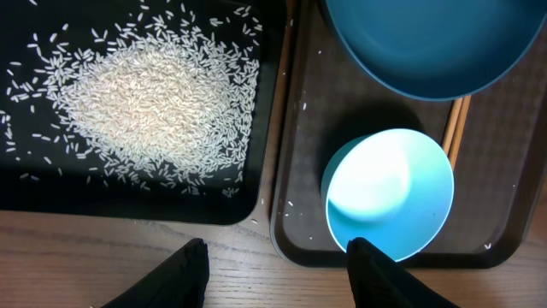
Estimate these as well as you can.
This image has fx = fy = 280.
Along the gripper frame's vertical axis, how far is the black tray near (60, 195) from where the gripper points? down: 5.3 cm
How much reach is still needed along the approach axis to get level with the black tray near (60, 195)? 11.1 cm
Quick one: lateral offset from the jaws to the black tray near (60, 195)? left: 17.1 cm
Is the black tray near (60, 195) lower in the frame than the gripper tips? no
